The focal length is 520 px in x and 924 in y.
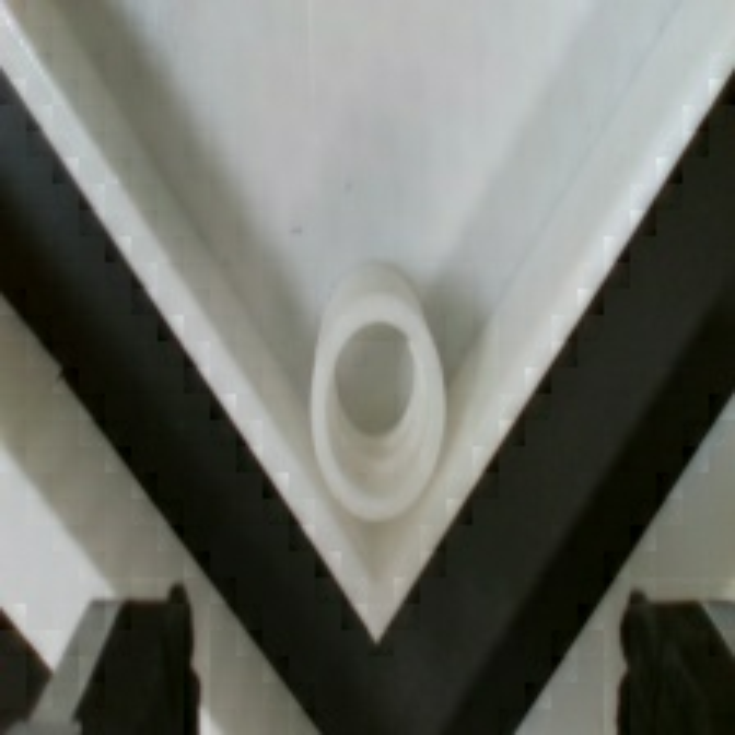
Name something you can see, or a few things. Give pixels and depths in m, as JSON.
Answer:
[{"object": "round white socket", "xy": [378, 401], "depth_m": 0.148}]

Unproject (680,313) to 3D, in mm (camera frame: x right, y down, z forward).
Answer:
(91, -8, 155)

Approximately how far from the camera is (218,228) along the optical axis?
0.455ft

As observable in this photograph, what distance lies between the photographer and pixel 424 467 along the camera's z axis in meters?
0.126

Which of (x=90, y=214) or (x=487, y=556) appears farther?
(x=487, y=556)

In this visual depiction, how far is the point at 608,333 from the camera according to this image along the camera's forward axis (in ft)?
0.505

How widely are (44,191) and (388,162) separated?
91 mm

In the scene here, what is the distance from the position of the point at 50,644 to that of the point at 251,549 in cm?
5.2

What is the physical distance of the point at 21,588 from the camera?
124 millimetres

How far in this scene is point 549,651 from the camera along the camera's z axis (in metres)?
0.171

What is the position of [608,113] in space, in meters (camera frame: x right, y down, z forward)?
(0.063, -0.038, 0.140)

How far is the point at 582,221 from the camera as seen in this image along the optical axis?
0.130 meters

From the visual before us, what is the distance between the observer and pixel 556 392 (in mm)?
156

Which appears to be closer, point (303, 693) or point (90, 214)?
point (90, 214)

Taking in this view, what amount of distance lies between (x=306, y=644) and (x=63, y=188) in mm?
101

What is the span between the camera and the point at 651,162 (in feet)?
0.389

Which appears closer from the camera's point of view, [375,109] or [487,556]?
[375,109]

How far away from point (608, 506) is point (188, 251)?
131 millimetres
